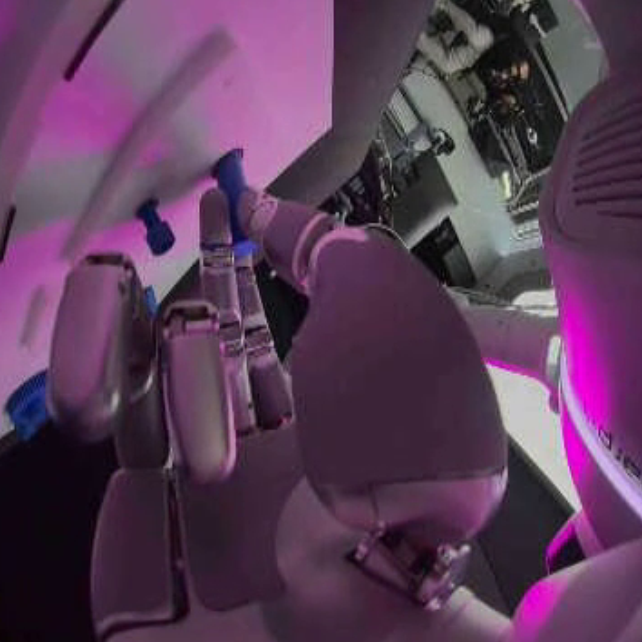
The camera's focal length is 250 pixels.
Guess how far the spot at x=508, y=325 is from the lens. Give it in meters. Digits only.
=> 0.363
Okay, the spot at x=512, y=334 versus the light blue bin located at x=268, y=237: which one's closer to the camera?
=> can't see any light blue bin
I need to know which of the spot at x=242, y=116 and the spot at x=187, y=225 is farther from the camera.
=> spot at x=187, y=225
